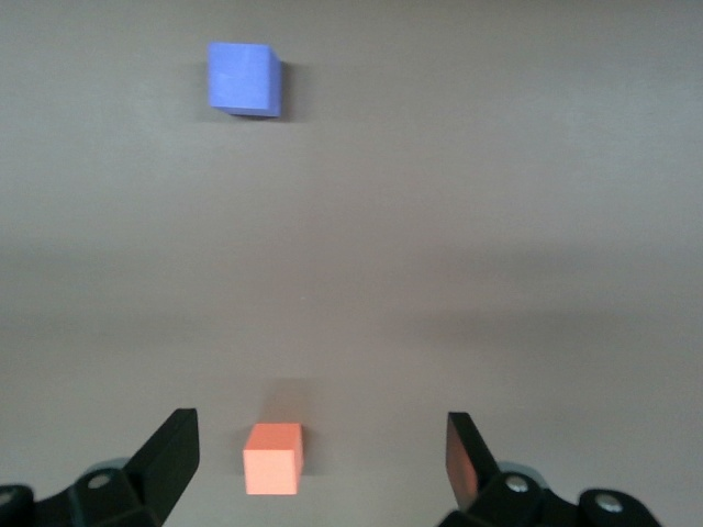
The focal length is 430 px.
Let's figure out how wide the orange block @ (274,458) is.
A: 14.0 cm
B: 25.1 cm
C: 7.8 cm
C
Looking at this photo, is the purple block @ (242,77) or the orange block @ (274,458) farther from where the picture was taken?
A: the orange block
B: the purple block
A
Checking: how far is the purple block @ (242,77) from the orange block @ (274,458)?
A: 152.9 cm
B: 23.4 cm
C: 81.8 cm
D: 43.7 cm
D
